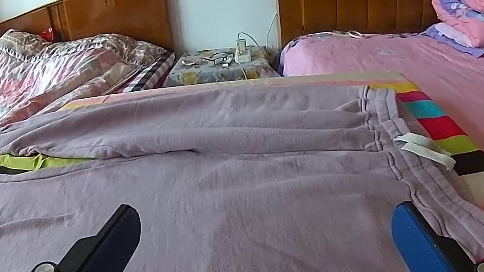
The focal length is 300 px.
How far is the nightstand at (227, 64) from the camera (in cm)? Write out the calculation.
True span ≈ 48.3 cm
Edge pixels: (172, 69), (267, 61)
Span in pixels = √((267 − 172)² + (69 − 61)²) = 95 px
Depth = focal length × true span / span in pixels = 300 × 48.3 / 95 = 152.5 cm
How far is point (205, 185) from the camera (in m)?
0.355
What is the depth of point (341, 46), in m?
1.267
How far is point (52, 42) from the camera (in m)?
1.531
